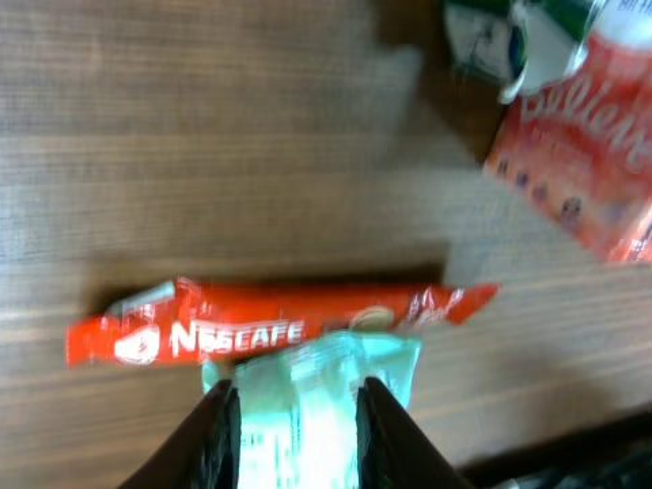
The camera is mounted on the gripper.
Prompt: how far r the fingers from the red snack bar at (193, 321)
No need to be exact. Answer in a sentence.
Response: The red snack bar at (193, 321) sits 6 centimetres from the gripper's fingertips.

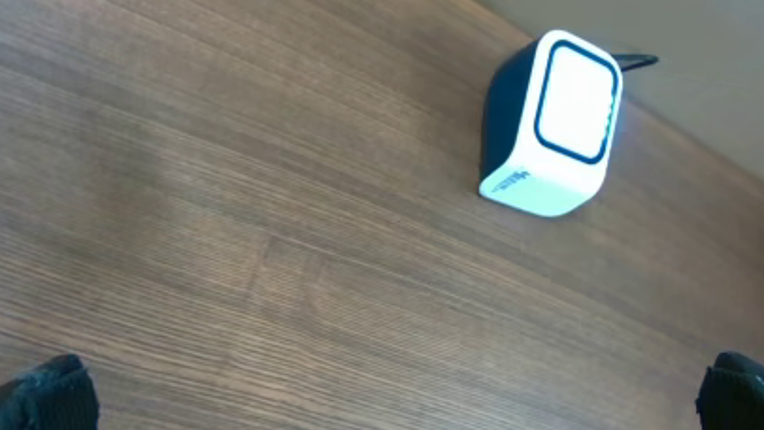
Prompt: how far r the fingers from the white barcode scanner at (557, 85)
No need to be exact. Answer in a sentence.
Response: The white barcode scanner at (557, 85) sits 39 centimetres from the gripper's fingertips.

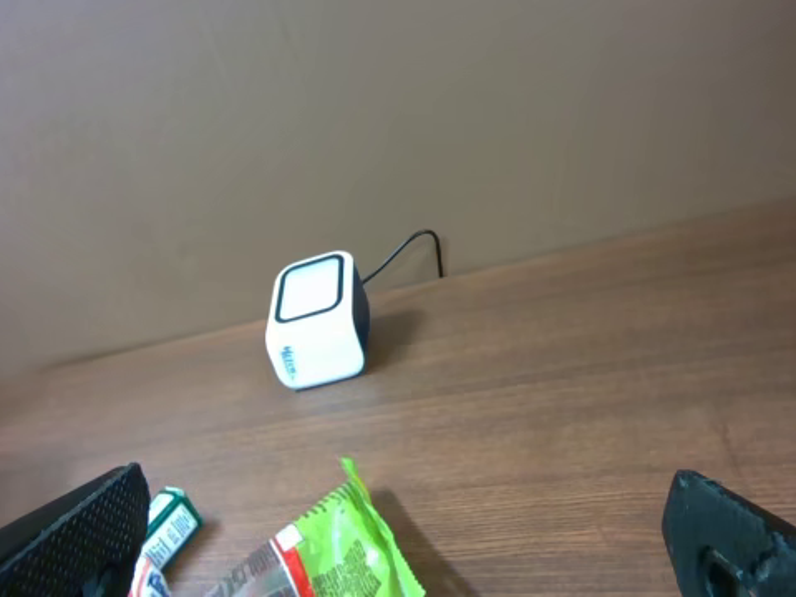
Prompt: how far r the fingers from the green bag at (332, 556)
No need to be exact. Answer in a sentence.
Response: The green bag at (332, 556) sits 22 centimetres from the gripper's fingertips.

